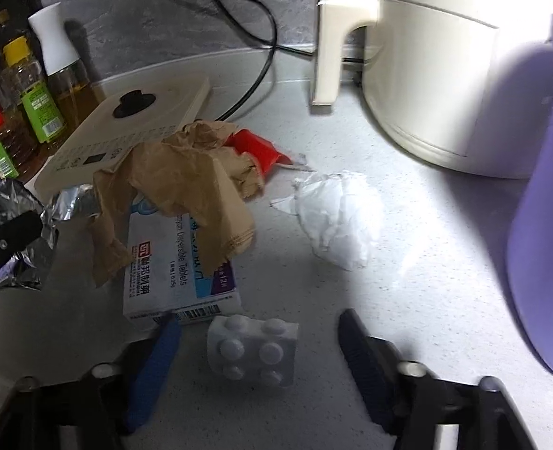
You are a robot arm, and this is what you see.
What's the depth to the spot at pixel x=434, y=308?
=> ~146 mm.
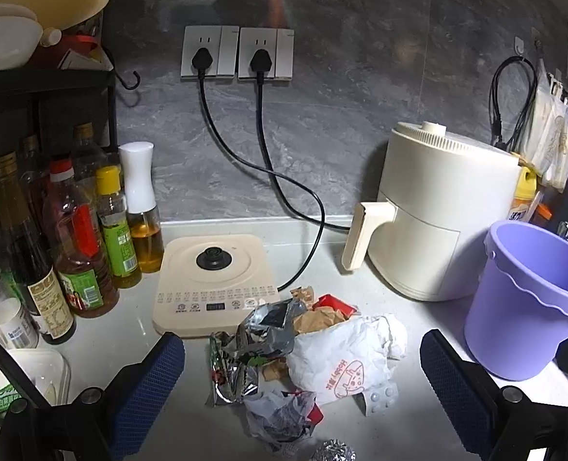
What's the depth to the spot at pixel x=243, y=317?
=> ~354 mm.
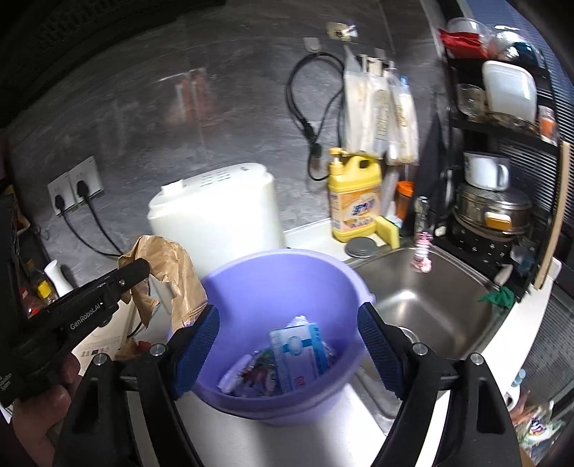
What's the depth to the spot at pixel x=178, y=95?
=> ~347 mm.
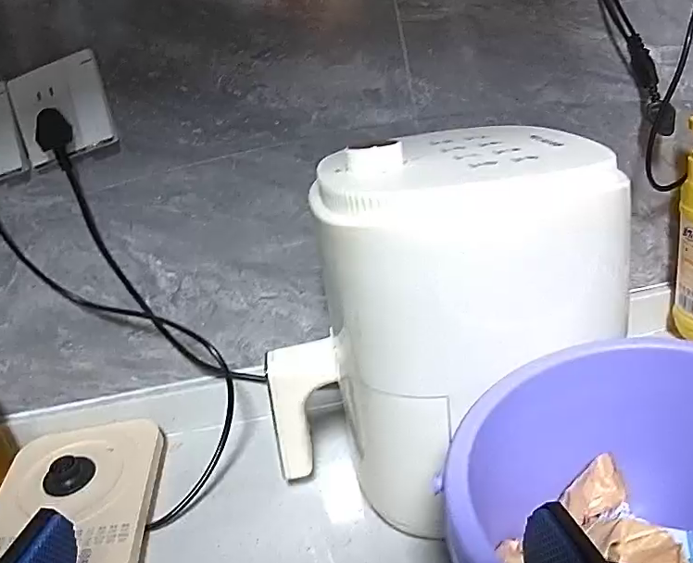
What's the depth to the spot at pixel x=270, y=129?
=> ~485 mm.
